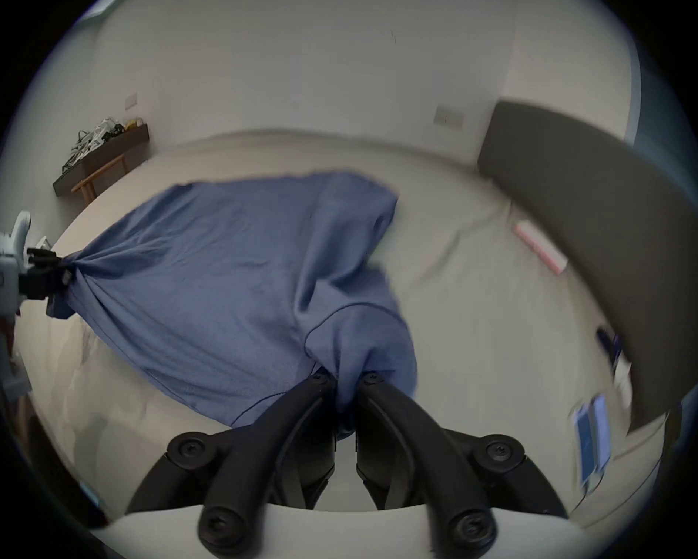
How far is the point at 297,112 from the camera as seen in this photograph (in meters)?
0.88

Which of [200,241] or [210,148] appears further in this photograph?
[210,148]

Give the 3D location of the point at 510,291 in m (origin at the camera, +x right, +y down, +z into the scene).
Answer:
(0.293, 0.022, 0.308)

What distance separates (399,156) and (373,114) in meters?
0.38

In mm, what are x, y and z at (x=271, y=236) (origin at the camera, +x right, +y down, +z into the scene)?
(-112, -62, 289)

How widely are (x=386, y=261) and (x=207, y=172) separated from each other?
0.64 m

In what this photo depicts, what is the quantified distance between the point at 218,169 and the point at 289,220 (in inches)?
18.75

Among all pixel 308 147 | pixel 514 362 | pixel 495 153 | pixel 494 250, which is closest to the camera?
pixel 514 362

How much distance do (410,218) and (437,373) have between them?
31.7 cm

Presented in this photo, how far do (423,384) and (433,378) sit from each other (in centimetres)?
1.5

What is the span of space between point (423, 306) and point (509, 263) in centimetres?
27.8

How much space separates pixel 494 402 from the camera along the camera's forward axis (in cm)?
17.9

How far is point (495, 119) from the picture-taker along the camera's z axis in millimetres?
743

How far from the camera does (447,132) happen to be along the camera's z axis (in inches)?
36.36

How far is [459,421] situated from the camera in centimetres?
16.7

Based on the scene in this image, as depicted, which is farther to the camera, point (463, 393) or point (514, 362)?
point (514, 362)

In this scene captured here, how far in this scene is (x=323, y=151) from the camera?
0.70 meters

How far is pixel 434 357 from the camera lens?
0.22 metres

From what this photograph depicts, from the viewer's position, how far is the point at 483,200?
59.7 centimetres

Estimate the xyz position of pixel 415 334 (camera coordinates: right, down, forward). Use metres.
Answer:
(0.078, 0.065, 0.236)

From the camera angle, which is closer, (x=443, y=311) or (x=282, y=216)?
(x=443, y=311)

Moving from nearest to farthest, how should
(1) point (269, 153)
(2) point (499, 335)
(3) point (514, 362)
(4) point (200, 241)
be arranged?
1. (3) point (514, 362)
2. (2) point (499, 335)
3. (4) point (200, 241)
4. (1) point (269, 153)

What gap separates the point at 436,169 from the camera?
0.75 metres
